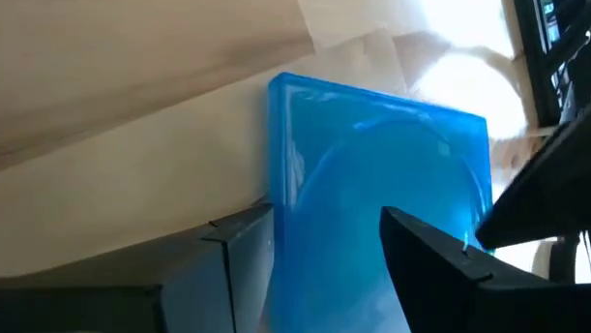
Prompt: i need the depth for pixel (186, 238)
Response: Roughly 2.6 inches from the viewpoint.

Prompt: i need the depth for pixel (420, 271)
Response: Roughly 3.0 inches from the viewpoint.

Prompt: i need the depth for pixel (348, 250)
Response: Roughly 5.1 inches from the viewpoint.

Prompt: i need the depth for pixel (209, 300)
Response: Roughly 2.0 inches from the viewpoint.

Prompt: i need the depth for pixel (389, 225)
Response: Roughly 3.8 inches from the viewpoint.

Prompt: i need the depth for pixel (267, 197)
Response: Roughly 4.6 inches from the viewpoint.

